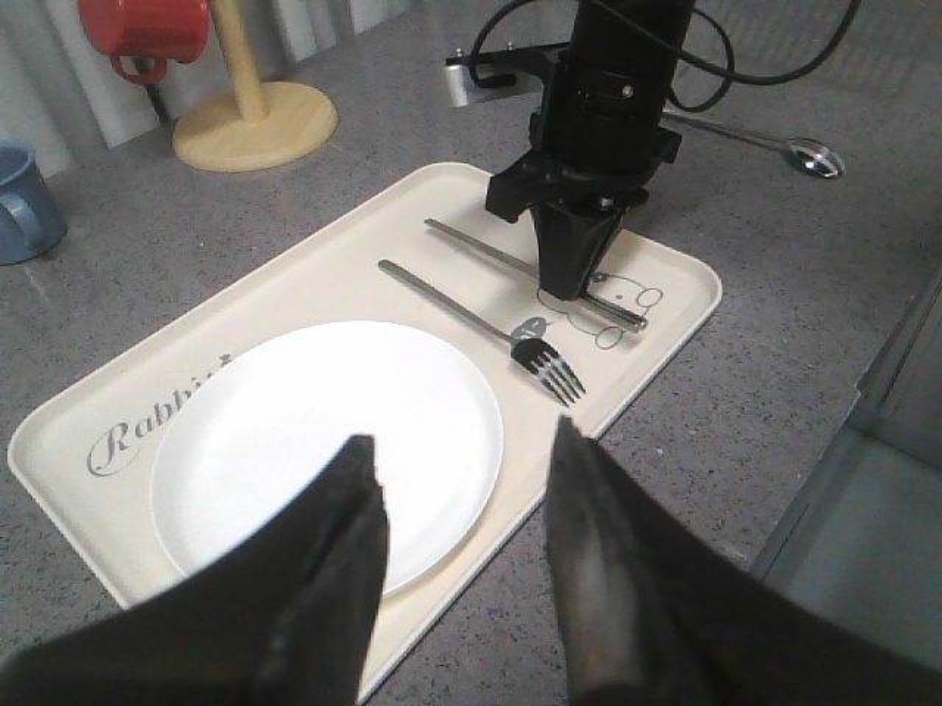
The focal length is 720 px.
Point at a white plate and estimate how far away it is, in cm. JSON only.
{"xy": [259, 430], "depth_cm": 41.0}
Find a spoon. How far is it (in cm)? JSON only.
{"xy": [813, 158], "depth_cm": 57.6}
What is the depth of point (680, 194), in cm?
56.0
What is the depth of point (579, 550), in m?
0.101
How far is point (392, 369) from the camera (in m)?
0.433
